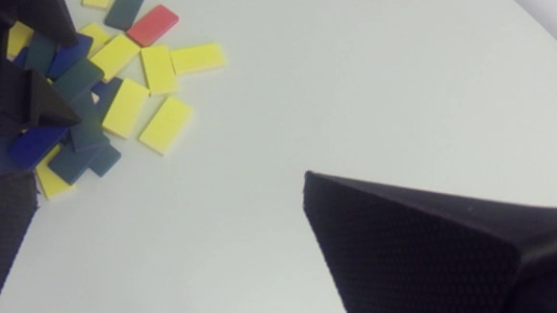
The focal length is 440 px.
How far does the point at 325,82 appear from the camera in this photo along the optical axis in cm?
36.1

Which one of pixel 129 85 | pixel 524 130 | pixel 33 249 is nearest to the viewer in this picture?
pixel 33 249

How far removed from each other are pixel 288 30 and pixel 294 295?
0.716ft

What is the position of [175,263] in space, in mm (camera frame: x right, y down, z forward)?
(-63, 71, 275)

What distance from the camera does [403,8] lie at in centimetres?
42.7

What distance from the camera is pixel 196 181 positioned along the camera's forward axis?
0.299m

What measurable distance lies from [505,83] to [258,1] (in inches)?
11.18

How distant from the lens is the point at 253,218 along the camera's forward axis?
0.993 ft

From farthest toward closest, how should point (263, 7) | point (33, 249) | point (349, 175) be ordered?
point (263, 7)
point (349, 175)
point (33, 249)

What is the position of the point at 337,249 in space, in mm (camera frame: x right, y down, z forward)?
(15, 22, 104)

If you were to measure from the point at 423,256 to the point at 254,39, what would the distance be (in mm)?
309

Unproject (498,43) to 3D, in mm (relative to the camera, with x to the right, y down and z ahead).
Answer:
(263, -114, 456)

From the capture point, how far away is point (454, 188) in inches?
14.25

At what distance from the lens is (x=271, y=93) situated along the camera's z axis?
342mm

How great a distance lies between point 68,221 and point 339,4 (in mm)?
304

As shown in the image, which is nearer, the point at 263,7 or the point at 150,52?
the point at 150,52

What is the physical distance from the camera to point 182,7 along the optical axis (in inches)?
13.75

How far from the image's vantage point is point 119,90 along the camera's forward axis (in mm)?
295

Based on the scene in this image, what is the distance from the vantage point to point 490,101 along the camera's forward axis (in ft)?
1.360

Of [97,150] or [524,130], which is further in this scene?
[524,130]

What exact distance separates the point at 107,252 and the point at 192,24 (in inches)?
7.68

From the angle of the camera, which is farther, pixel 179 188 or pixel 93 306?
pixel 179 188

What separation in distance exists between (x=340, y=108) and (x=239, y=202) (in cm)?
11.6
